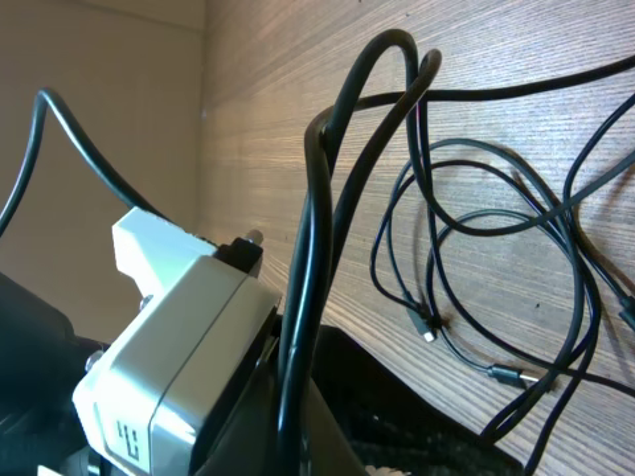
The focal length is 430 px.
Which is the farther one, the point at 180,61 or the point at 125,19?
the point at 180,61

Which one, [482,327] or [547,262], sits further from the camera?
[482,327]

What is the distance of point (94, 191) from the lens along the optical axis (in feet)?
2.60

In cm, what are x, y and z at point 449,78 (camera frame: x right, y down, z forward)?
(9.3, -11.3, 31.1)

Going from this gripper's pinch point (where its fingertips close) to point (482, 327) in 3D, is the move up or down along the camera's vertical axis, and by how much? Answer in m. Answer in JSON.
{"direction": "down", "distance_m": 0.023}

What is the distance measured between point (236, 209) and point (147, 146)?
288mm

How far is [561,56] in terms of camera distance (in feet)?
0.80

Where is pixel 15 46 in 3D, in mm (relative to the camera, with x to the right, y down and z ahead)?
(-524, -332, 700)

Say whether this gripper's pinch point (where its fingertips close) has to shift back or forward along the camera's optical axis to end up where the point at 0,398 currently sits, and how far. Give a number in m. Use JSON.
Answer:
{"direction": "forward", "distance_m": 0.041}

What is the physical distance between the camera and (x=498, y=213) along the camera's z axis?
0.28m

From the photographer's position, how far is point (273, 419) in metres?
0.07

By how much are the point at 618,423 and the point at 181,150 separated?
0.83 m

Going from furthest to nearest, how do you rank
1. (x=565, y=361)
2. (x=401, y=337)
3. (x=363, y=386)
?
(x=401, y=337) → (x=565, y=361) → (x=363, y=386)

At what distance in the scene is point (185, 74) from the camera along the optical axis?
857 mm

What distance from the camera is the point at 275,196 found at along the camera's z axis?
56.4 cm

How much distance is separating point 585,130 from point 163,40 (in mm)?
814

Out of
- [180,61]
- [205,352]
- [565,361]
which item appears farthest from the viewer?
[180,61]

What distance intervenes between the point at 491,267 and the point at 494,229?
2.5cm

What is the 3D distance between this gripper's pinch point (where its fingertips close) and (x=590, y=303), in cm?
19.9

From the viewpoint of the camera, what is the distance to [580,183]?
0.769 ft

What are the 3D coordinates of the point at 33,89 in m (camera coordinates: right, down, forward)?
(-0.505, -0.265, 0.722)

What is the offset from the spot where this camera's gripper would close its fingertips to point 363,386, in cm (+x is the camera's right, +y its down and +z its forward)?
(2.2, 1.5, 5.0)

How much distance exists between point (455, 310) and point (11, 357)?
0.26m

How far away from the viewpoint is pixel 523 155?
0.862ft

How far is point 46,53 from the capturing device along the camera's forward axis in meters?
0.72

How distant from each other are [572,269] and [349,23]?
306 mm

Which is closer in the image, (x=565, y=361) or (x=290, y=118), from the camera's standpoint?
(x=565, y=361)
